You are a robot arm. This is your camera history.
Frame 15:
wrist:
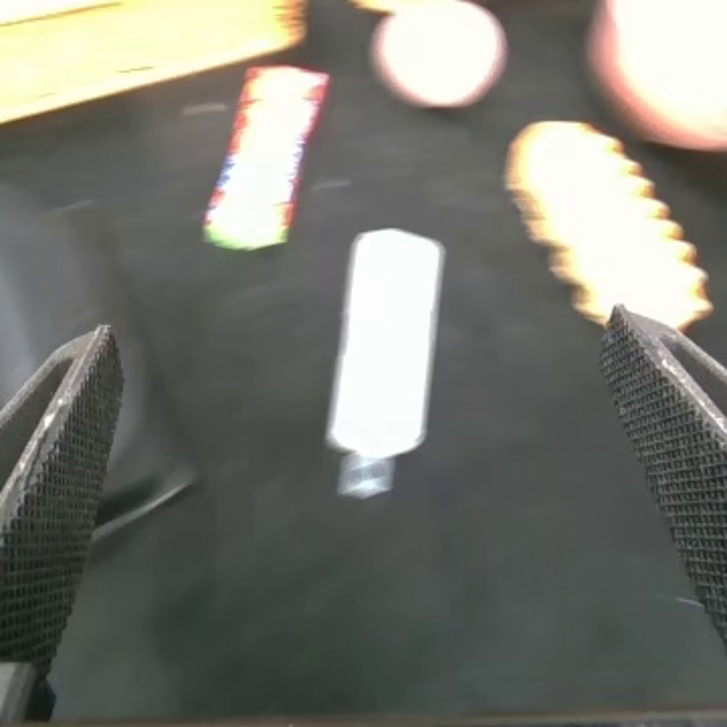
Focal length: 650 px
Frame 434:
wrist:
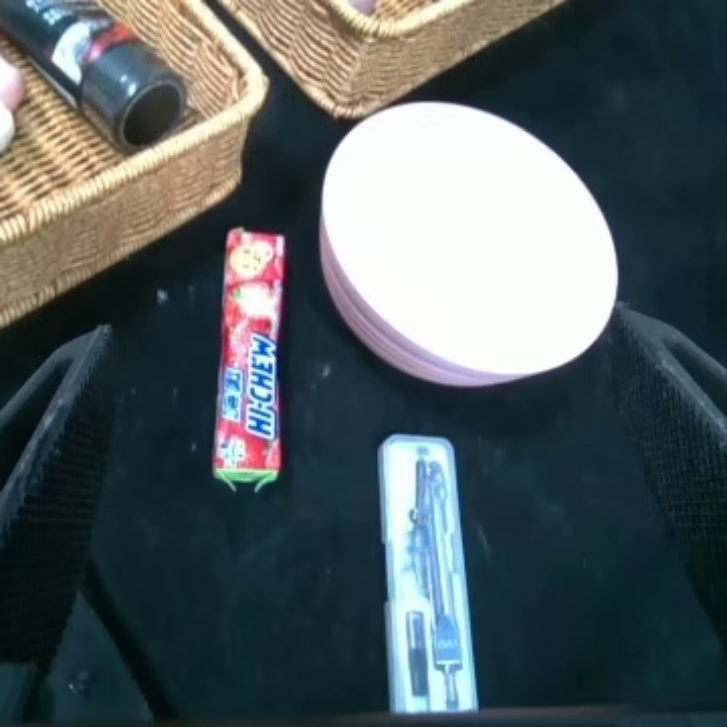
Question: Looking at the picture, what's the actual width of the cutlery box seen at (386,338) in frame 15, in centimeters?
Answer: 5.1

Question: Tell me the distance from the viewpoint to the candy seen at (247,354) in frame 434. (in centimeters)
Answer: 30.3

